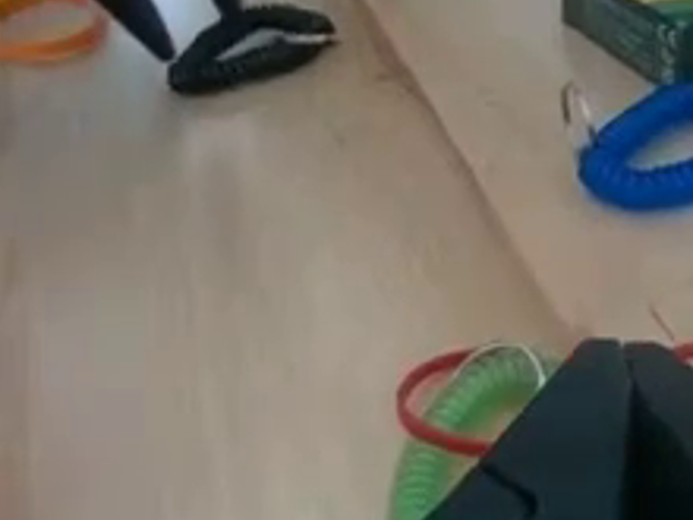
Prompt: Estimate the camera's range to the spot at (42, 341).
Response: Roughly 11.0 in.

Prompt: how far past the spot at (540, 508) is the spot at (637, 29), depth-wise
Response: Roughly 9.4 in.

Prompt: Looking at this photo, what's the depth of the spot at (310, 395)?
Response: Roughly 9.6 in.

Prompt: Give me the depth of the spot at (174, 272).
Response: Roughly 11.4 in.

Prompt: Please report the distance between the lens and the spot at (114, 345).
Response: Roughly 10.7 in.

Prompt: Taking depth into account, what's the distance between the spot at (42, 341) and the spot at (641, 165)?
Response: Roughly 6.5 in.

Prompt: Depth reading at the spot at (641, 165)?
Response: Roughly 11.0 in.

